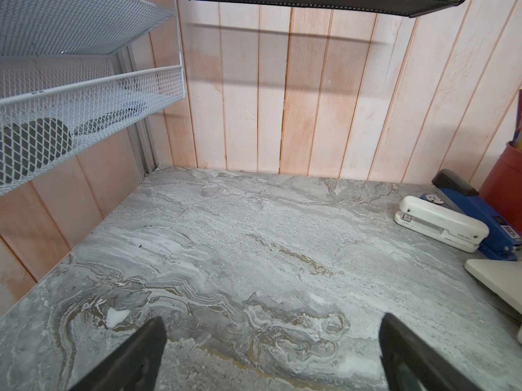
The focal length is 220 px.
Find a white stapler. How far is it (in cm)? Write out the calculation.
Location: (436, 222)
Edge pixels: (436, 239), (448, 209)
Apparent span = √((448 − 436)² + (239 − 209)²) = 32 px
Real span ≈ 4.3 cm
Distance = focal length × real span / apparent span = 220 × 4.3 / 32 = 29.6 cm
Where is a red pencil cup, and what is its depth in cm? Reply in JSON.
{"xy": [516, 194], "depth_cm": 29.9}
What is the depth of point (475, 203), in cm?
31.5
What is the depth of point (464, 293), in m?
0.249
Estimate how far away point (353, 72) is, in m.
0.384
